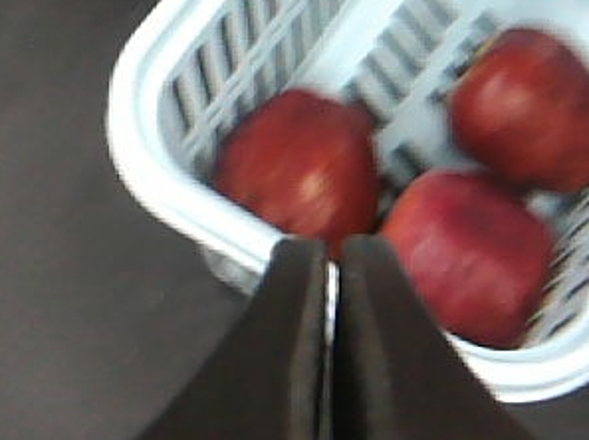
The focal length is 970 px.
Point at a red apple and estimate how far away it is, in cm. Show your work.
Pixel: (474, 250)
Edge pixels: (409, 185), (531, 315)
Size in pixels = sqrt((531 - 409)^2 + (315 - 185)^2) = 178 px
Physical size: about 7.4 cm
Distance from the camera = focal length * physical size / size in pixels = 970 * 7.4 / 178 = 40.3 cm
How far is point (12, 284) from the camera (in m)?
0.46
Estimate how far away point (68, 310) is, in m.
0.46
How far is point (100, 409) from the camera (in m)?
0.44
